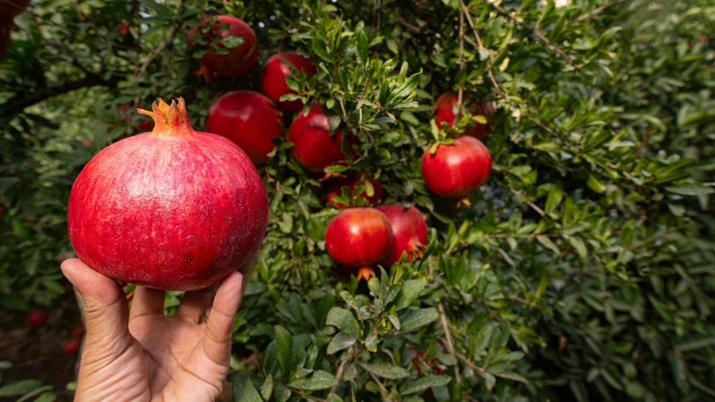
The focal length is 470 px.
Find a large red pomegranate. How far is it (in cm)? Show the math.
Position in the image: (169, 207)
Opposite edges: (67, 218), (264, 194)
Size in the image = sqrt((264 - 67)**2 + (218 - 194)**2) = 198 px
Real size ~ 10.7 cm
Distance from the camera = focal length * real size / size in the image = 470 * 10.7 / 198 = 25.4 cm
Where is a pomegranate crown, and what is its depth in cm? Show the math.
Position in the image: (169, 117)
Opposite edges: (137, 109), (193, 128)
Size in the image = sqrt((193 - 137)**2 + (128 - 109)**2) = 59 px
Real size ~ 3.4 cm
Distance from the camera = focal length * real size / size in the image = 470 * 3.4 / 59 = 27.1 cm
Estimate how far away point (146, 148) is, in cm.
25.6
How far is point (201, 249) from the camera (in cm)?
25.3
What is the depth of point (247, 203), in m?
0.27
